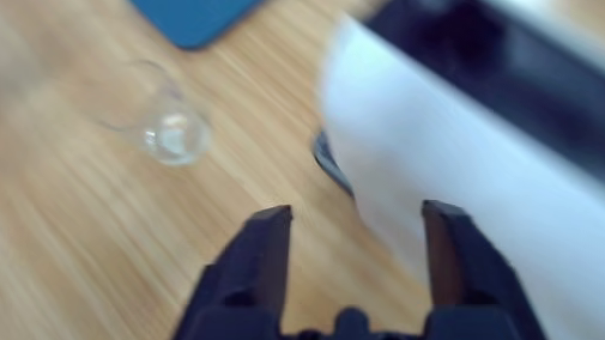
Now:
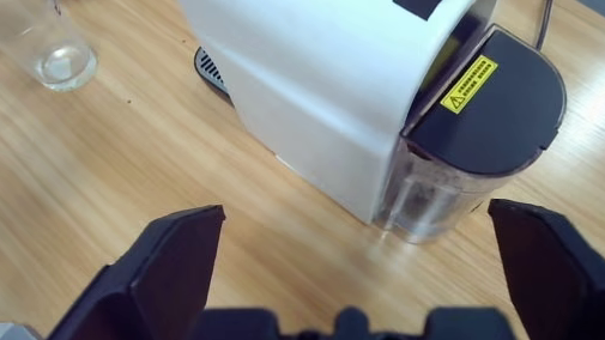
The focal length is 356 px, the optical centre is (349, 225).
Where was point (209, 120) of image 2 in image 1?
[322, 208]
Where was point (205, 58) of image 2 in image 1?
[325, 145]
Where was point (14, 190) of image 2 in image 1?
[126, 273]
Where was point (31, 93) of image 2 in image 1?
[144, 167]
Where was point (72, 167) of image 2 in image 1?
[183, 251]
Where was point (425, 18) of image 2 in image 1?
out of view
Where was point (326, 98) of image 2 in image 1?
hidden
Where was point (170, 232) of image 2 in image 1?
on the gripper
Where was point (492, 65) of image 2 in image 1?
out of view
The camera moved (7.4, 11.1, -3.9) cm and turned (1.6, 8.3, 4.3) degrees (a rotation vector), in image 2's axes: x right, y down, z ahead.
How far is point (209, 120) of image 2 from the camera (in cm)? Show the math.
Match in image 1: (322, 208)
Lens distortion: small
Without the rotation = (322, 208) rotated by (-1.6, -8.3, -4.3) degrees = (268, 222)
Parallax in y = 222 - 120 = 102 px
Pixels from centre = 222 - 225 = -3 px
Depth = (focal length * move down - pixels from centre * move ahead) / parallax = (356 * 11.1 - (-3) * (-3.9)) / 102 = (3951.6 - 11.7) / 102 = 3939.9 / 102 = 38.6 cm
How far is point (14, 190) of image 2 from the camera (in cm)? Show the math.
Match in image 1: (126, 273)
Lens distortion: small
Without the rotation = (126, 273) rotated by (-1.6, -8.3, -4.3) degrees = (50, 310)
Parallax in y = 310 - 190 = 120 px
Pixels from centre = 310 - 225 = 85 px
Depth = (focal length * move down - pixels from centre * move ahead) / parallax = (356 * 11.1 - 85 * (-3.9)) / 120 = (3951.6 - (-331.5)) / 120 = 4283.1 / 120 = 35.7 cm
